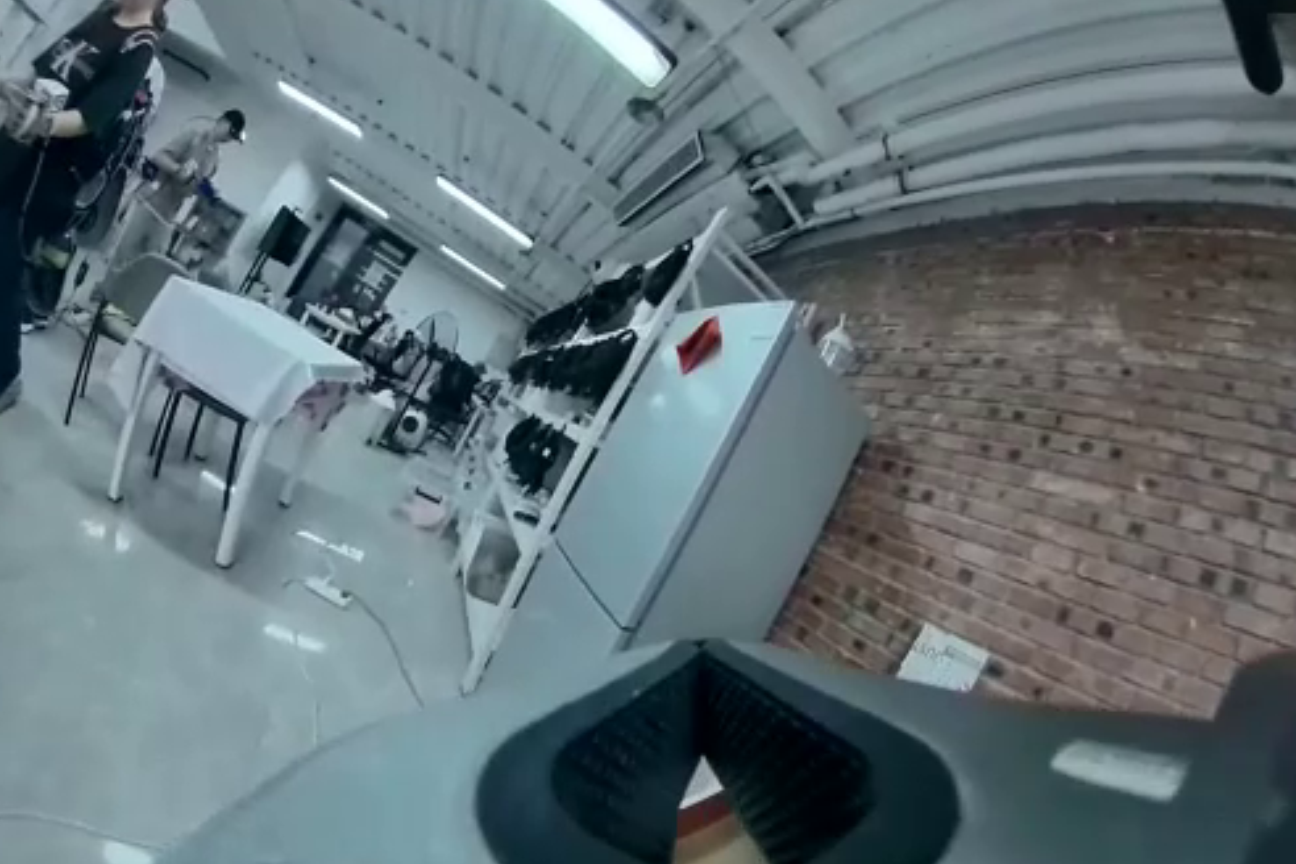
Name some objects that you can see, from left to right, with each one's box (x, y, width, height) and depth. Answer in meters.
1. white refrigerator: [485, 303, 382, 382]; 0.884 m
2. red object: [677, 316, 45, 58]; 1.046 m
3. white paper sign: [898, 624, 90, 69]; 0.785 m

